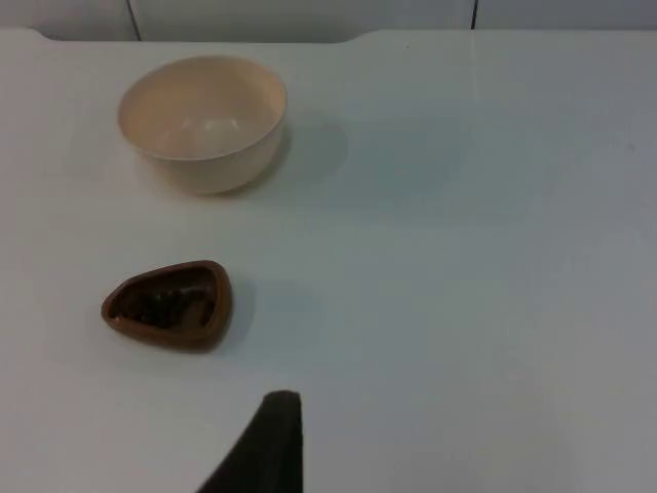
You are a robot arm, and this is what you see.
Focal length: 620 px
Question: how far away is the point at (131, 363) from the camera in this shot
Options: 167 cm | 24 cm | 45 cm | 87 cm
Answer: 45 cm

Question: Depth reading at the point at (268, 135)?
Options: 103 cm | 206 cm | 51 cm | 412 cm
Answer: 51 cm

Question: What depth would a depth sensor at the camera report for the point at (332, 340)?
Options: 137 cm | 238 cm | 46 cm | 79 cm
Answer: 46 cm

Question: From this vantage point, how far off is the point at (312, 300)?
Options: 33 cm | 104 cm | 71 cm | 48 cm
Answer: 48 cm

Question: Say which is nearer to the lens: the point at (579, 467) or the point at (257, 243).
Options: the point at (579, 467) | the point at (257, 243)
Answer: the point at (579, 467)

